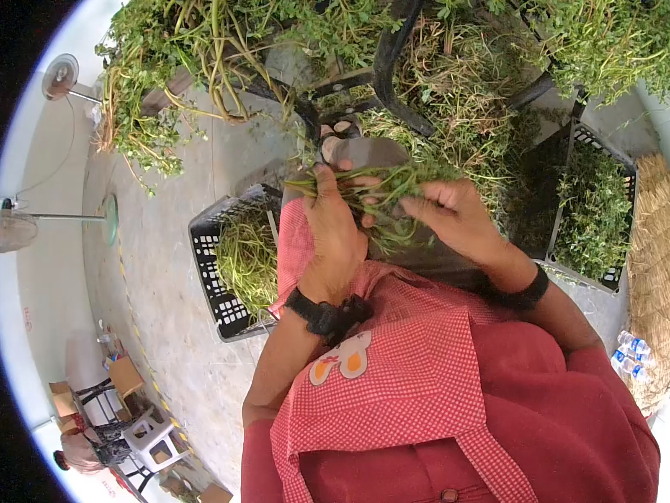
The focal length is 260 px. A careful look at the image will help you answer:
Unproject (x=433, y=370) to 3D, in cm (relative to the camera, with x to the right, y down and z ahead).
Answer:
(7.5, 9.5, 17.7)

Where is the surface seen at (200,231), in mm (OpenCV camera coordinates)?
(-513, -75, 882)

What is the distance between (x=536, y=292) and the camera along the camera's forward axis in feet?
0.706

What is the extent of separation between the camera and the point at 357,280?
0.345 m

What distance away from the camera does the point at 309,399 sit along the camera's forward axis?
194 millimetres

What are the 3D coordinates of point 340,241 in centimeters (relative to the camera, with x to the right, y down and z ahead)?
(0.5, -1.0, 25.4)

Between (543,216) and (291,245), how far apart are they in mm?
742

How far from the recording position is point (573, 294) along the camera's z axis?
724mm

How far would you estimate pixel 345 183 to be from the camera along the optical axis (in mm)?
289

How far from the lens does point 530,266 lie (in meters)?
0.212

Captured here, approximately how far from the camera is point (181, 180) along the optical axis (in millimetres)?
1239

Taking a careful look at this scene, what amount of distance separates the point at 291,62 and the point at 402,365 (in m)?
1.412

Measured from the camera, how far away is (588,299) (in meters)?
0.688

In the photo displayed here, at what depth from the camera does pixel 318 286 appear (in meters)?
0.257
